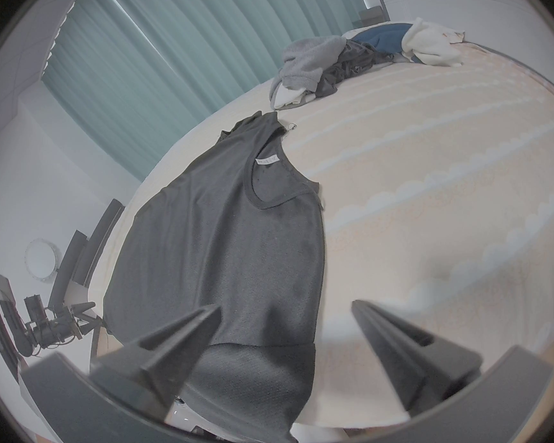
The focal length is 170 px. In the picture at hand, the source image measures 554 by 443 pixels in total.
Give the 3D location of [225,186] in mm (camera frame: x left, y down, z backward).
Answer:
(80, -54, -252)

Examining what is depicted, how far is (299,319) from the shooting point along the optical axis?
10.1 cm

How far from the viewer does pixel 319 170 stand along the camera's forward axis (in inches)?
7.01

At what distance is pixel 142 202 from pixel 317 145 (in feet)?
2.502

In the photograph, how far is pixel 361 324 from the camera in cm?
7.7

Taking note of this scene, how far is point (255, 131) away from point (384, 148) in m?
0.249

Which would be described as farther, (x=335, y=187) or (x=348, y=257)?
(x=335, y=187)

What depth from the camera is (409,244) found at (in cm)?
9.2

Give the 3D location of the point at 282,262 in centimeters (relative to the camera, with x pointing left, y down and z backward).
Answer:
(-0.5, 3.4, -13.4)

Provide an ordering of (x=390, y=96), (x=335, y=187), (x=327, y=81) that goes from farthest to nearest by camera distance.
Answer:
(x=327, y=81)
(x=390, y=96)
(x=335, y=187)

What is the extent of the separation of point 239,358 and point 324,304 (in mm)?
73

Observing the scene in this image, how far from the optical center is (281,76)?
293mm

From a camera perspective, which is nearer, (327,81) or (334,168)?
(334,168)

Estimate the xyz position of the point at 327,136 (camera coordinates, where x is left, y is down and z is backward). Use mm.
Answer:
(-69, -116, -207)

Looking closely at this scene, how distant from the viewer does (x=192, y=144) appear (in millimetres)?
691

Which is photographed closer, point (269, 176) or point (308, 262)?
point (308, 262)

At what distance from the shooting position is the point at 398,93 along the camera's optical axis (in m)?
0.190

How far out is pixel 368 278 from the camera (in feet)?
0.315

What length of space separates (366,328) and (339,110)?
29.9 cm

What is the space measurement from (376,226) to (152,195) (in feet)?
2.334

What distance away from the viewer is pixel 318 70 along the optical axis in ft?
0.861

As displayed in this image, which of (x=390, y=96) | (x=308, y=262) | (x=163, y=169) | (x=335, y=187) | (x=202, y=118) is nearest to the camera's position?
(x=308, y=262)

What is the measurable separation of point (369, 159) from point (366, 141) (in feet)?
0.112
